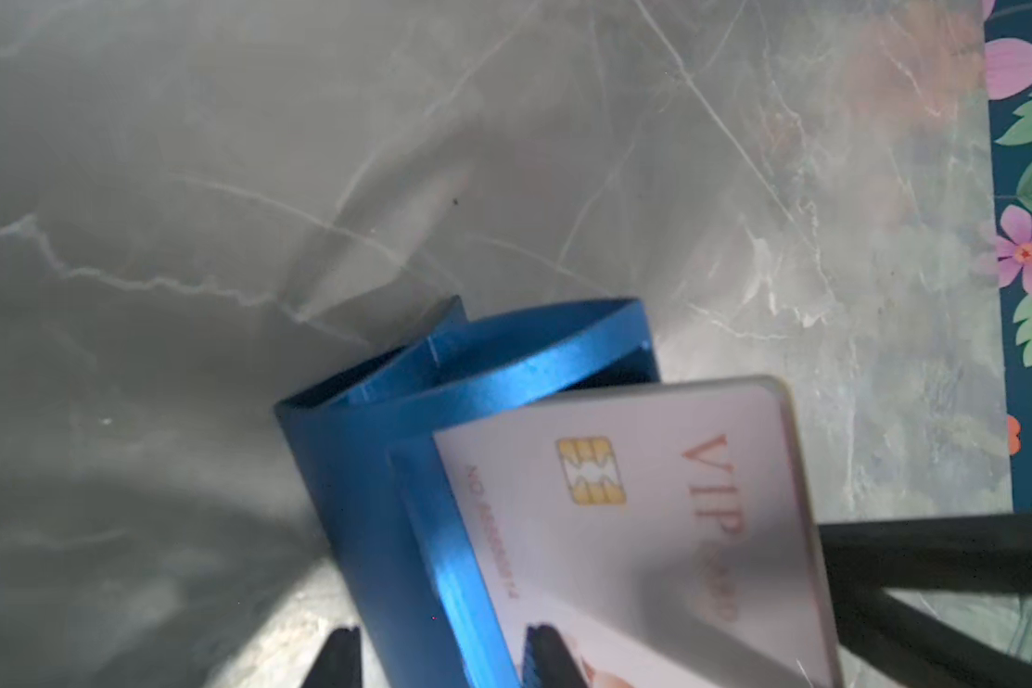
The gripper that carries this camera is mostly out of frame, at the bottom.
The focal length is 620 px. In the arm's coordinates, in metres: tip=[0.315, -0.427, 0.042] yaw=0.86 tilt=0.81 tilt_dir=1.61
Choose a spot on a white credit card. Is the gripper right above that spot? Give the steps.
White credit card: at (634, 504)
Where the gripper would land: (403, 636)
Error right in the picture ≈ 0.016 m
Error up in the picture ≈ 0.024 m
Picture right, in the arm's axes = (cos(yaw), sin(yaw)) = (cos(0.86), sin(0.86)) = (0.652, 0.758)
Picture up, in the arm's axes = (-sin(yaw), cos(yaw)) = (-0.758, 0.652)
Move = error right × picture right + error up × picture up = 0.016 × (0.652, 0.758) + 0.024 × (-0.758, 0.652) = (-0.008, 0.028) m
Target = tip + move = (0.315, -0.427) + (-0.008, 0.028) = (0.307, -0.399) m
Distance to move = √((-0.008)² + 0.028²) = 0.029 m
Lined up (within 0.02 m)? 0.029 ≥ 0.02, so no
